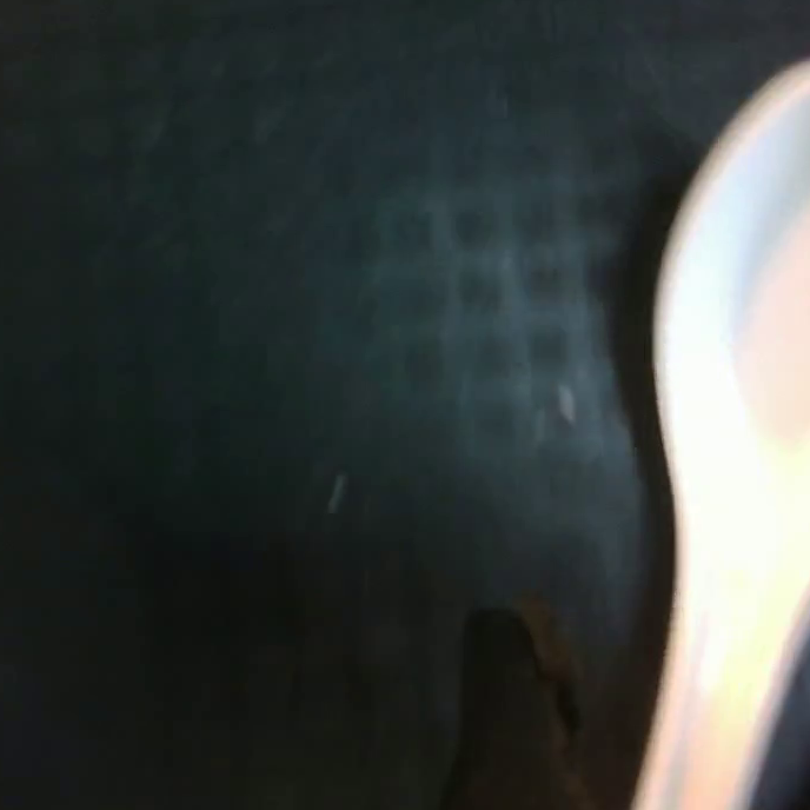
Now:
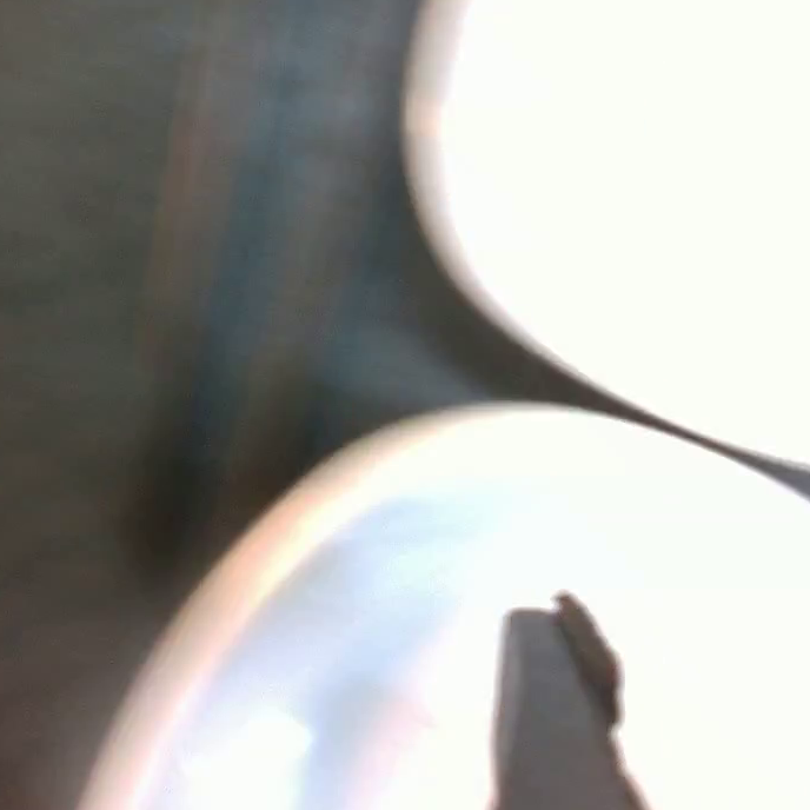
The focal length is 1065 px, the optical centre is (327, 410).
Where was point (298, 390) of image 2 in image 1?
out of view
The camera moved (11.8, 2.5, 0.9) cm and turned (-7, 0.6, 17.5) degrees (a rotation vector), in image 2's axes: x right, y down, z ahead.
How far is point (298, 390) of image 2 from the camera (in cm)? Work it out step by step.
Match in image 1: out of view, so can't triangulate
Depth ≈ 18.8 cm
